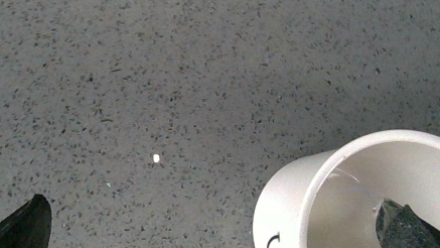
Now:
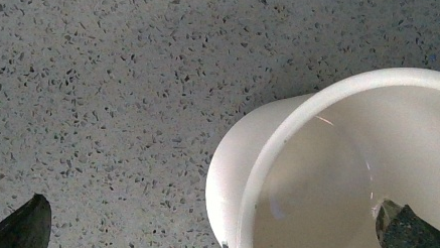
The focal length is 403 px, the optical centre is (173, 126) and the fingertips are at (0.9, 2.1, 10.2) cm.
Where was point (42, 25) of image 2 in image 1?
[165, 54]
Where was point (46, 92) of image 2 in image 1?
[154, 102]
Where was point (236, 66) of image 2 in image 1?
[298, 122]
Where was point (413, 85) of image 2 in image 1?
[425, 145]
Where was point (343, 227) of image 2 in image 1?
out of view
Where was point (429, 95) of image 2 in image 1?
[434, 155]
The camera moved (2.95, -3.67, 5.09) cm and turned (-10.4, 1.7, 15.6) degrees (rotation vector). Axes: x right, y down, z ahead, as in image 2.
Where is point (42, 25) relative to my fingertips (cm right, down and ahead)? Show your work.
Same point in image 1: (165, 54)
Lens distortion: small
With the camera's turn undone = (165, 54) rotated by (10.4, -1.7, -15.6) degrees = (122, -17)
Shift in x = 122 - 42 = 80 px
Pixels from centre = 122 - 173 = -51 px
Depth = (focal length · move right - pixels from centre · move ahead) / shift = (403 · 2.95 - (-51) · 5.09) / 80 = (1188.85 - (-259.59)) / 80 = 1448.44 / 80 = 18.1 cm
Right of the camera = (x - centre x) · depth / focal length = (42 - 173) · 18.1 / 403 = -5.9 cm
Down from the camera = (y - centre y) · depth / focal length = (25 - 126) · 18.1 / 403 = -4.5 cm
From the fingertips = (right, down, depth) - fingertips = (-5.9, -4.5, 18.1) - (0.9, 2.1, 10.2) = (-6.8, -6.6, 7.9) cm
Between the fingers? no
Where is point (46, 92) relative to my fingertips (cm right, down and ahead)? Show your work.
Same point in image 1: (154, 102)
Lens distortion: small
With the camera's turn undone = (154, 102) rotated by (10.4, -1.7, -15.6) degrees = (125, 36)
Shift in x = 125 - 46 = 79 px
Pixels from centre = 125 - 173 = -48 px
Depth = (focal length · move right - pixels from centre · move ahead) / shift = (403 · 2.95 - (-48) · 5.09) / 79 = (1188.85 - (-244.32)) / 79 = 1433.17 / 79 = 18.1 cm
Right of the camera = (x - centre x) · depth / focal length = (46 - 173) · 18.1 / 403 = -5.7 cm
Down from the camera = (y - centre y) · depth / focal length = (92 - 126) · 18.1 / 403 = -1.5 cm
From the fingertips = (right, down, depth) - fingertips = (-5.7, -1.5, 18.1) - (0.9, 2.1, 10.2) = (-6.6, -3.6, 7.9) cm
Between the fingers? no
